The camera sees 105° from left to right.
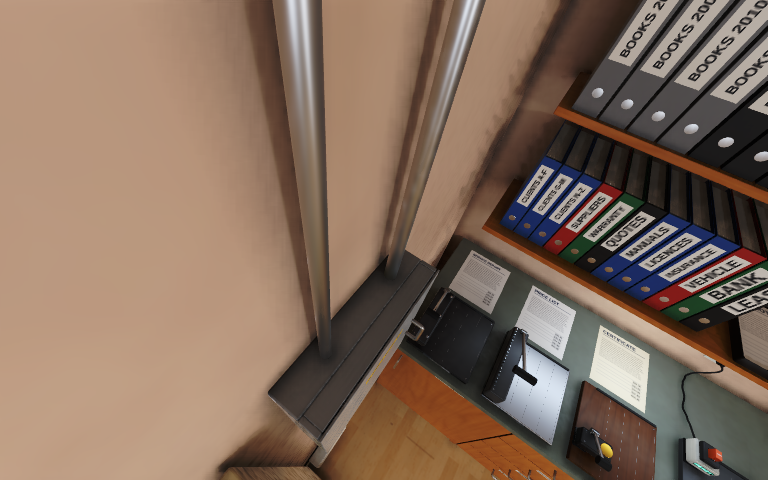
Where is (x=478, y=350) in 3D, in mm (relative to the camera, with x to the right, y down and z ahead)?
(380, 444, 1185)

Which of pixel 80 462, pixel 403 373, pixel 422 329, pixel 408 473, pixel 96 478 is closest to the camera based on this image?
pixel 80 462

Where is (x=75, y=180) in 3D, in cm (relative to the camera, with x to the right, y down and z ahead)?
(-11.3, -2.2, 10.8)

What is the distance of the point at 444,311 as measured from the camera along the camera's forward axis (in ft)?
4.024

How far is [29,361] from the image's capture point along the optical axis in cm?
12.8

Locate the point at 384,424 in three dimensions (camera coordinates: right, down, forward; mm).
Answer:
(3, 1094, 1747)

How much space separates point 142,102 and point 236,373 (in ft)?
0.902

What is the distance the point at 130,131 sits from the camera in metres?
0.114

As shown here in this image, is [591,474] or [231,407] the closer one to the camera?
[231,407]

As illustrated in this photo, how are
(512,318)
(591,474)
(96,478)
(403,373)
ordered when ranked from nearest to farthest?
1. (96,478)
2. (591,474)
3. (512,318)
4. (403,373)

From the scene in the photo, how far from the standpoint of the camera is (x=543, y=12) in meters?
0.600

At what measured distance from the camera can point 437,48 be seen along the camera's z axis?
0.293 metres

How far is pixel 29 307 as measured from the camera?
11.7 centimetres

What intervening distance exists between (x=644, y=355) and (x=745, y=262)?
79.3 cm

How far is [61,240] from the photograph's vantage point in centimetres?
11.4

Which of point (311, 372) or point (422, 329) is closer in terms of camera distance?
point (311, 372)

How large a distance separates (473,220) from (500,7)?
1166mm

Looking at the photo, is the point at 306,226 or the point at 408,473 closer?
the point at 306,226

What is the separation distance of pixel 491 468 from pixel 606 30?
6.306ft

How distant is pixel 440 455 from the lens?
169.1 cm

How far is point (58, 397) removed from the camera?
0.149m

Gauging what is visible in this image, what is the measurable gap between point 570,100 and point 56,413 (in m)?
0.988

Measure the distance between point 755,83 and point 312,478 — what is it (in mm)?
1732
